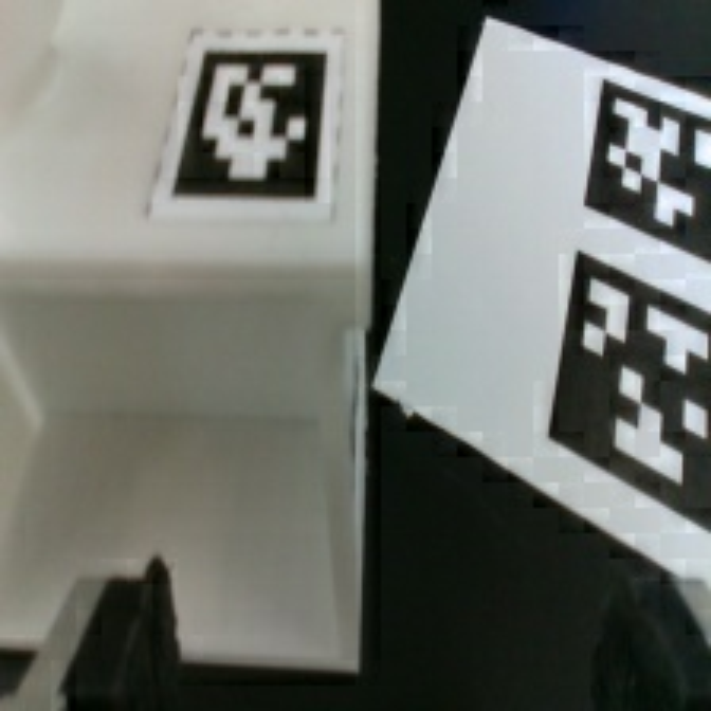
Depth estimate for point (242,90), please.
Approx. 80 mm.
What distance separates point (392,684) from the camera?
Approx. 127 mm.
Tell me how far into the scene point (192,601) sits, measured from the camera.
Approx. 135 mm.
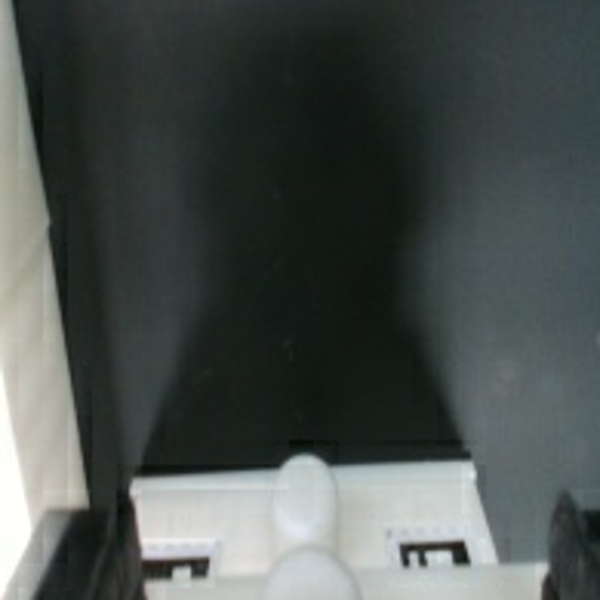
Depth estimate for point (438,204), please.
Approx. 141 mm.
What distance separates point (352,327) from the camera?
Approx. 151 mm.
Tell me how far into the scene point (250,463) sits, measured from the camera.
Approx. 163 mm.
